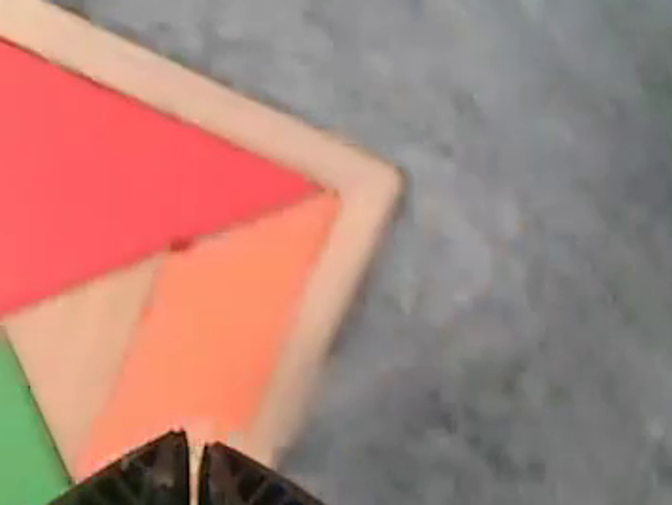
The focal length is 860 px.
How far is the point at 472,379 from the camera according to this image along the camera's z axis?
0.605 feet

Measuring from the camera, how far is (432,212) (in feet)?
0.598

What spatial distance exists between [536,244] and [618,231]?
0.060 feet

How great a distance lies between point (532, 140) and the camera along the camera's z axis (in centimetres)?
18.7

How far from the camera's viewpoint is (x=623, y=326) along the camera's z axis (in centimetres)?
19.2

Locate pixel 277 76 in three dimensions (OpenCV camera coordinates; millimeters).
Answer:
(-12, -35, 175)

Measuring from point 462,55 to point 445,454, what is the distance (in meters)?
0.083

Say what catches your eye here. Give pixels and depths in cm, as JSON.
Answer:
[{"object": "tray", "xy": [93, 57], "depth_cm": 15.7}]

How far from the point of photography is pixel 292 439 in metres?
0.175

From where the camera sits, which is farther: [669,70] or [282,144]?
[669,70]

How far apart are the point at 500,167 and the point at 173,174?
69 millimetres

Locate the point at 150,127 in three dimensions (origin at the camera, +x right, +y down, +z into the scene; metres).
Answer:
(-0.034, -0.023, 0.157)

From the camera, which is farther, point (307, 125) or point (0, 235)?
point (307, 125)

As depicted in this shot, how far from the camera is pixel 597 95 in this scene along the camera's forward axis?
0.625 feet

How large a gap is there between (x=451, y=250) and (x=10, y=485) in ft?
0.326

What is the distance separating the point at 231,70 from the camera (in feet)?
0.566

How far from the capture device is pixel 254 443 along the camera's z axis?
164 mm
